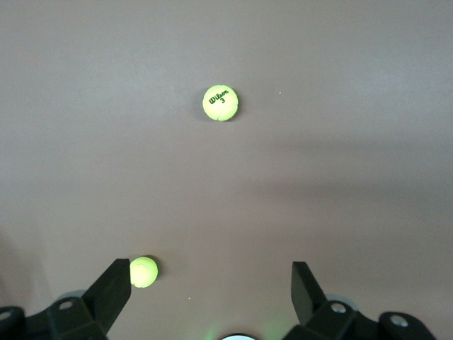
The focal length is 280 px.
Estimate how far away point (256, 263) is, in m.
0.650
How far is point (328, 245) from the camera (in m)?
0.633
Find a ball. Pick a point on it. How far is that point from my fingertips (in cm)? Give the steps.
Where the fingertips would meet: at (211, 276), depth ≈ 16.4 cm
Ball: at (221, 102), depth ≈ 51.7 cm
Ahead = object depth − fingertip depth = 51.7 − 16.4 = 35.3 cm
Right of the fingertips ≈ -0.4 cm
Down from the fingertips ≈ -19.5 cm
Straight-line distance = √(ahead² + right² + down²) = √(35.3² + (-0.4)² + (-19.5)²) = 40.3 cm
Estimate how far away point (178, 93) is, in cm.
57.2
